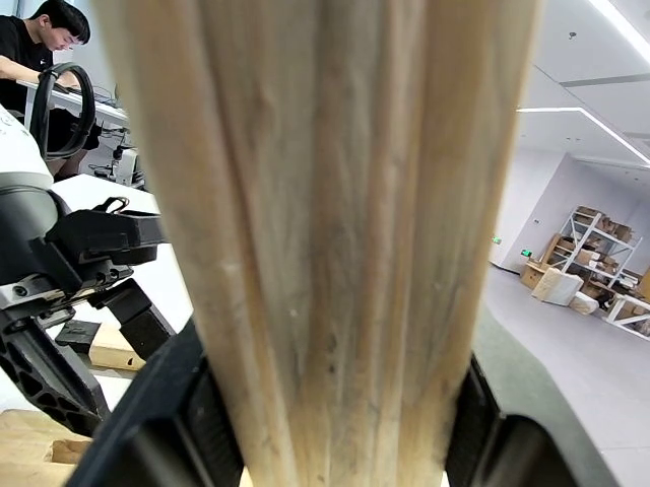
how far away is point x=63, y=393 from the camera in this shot 14.6 centimetres
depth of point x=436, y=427 6.4 centimetres
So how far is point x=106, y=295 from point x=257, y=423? 18.6 centimetres
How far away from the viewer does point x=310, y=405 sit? 6.4 centimetres
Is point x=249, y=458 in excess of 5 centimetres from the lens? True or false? True
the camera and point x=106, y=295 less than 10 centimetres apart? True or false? False
